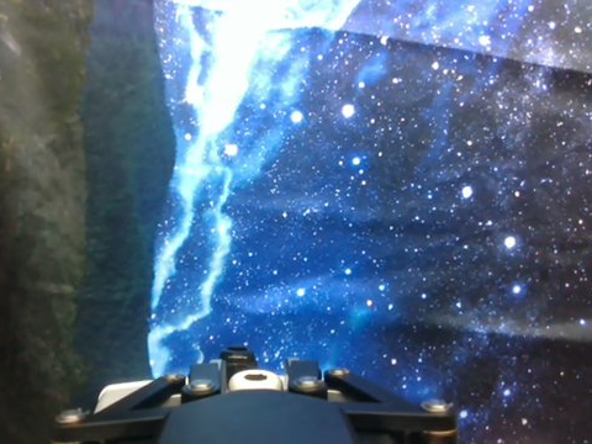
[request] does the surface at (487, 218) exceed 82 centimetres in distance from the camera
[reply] no
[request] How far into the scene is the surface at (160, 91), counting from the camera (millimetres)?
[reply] 418 millimetres
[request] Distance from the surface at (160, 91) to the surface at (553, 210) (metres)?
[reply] 0.293 metres
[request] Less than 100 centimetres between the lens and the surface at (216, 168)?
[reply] yes
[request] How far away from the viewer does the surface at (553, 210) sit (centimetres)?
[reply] 46.6 centimetres
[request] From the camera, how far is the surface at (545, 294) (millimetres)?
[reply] 470 millimetres
